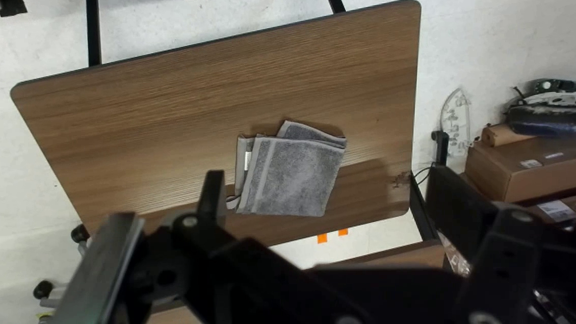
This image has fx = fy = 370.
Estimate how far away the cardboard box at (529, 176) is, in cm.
144.8
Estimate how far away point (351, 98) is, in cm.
63.8
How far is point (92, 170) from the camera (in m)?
0.644
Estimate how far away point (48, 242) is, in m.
1.564
